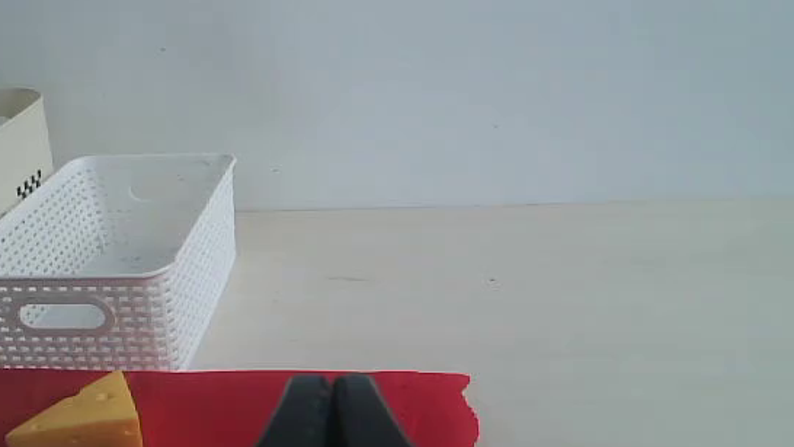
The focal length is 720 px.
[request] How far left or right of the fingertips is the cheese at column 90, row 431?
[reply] left 0.126 m
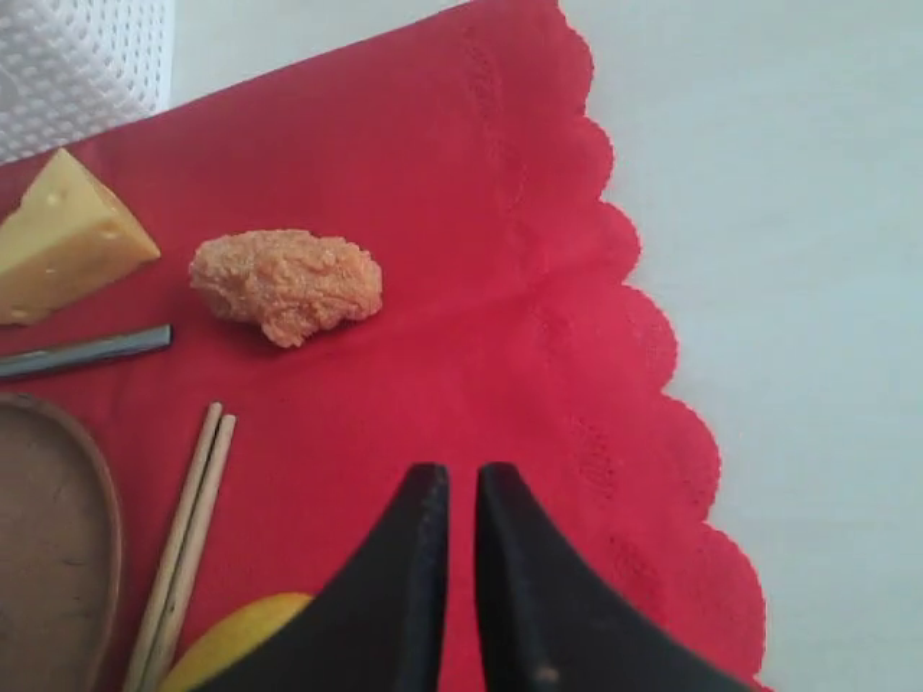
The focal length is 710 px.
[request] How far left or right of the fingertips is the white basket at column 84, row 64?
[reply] left 0.150 m
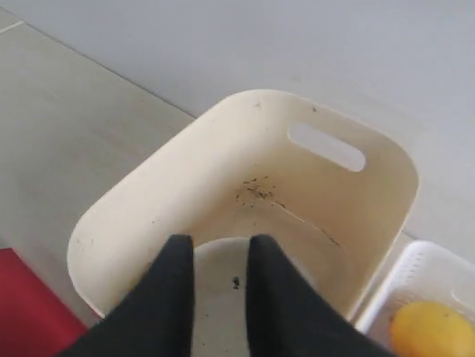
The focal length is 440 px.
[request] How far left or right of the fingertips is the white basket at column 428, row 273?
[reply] right 0.172 m
